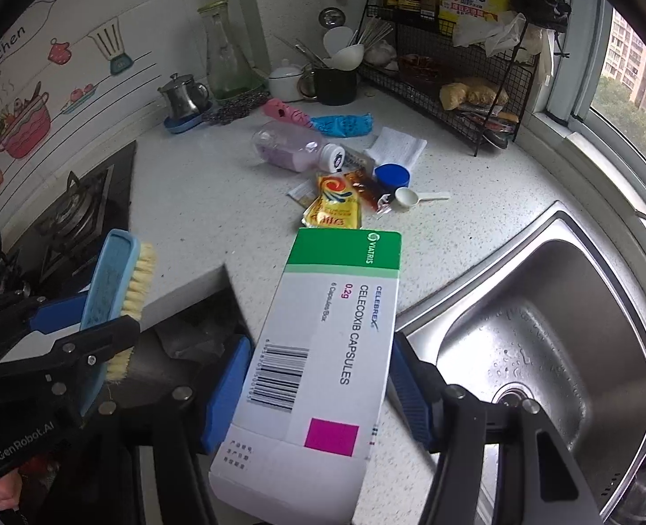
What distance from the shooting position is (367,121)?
1.272ft

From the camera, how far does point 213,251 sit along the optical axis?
1.022ft

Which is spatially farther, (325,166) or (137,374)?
(137,374)

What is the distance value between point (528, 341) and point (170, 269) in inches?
23.62

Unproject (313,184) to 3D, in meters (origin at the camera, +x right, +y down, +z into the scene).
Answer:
(-0.013, -0.104, 0.348)

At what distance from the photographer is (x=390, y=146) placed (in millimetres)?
375

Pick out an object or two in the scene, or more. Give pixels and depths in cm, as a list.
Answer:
- steel sink [540, 342]: 37.1 cm

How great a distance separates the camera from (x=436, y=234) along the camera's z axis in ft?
0.97

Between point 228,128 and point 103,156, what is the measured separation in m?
0.41

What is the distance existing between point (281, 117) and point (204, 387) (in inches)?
17.15

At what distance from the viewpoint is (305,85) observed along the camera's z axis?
1.516 ft

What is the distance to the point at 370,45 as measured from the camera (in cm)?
42.3

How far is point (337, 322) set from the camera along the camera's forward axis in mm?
108

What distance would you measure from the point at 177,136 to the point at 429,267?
22.25 inches

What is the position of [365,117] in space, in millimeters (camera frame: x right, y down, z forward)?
(69, -234, 385)

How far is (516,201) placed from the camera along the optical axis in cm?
31.6

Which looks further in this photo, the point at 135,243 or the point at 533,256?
the point at 533,256

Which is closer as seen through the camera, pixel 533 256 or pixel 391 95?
pixel 533 256
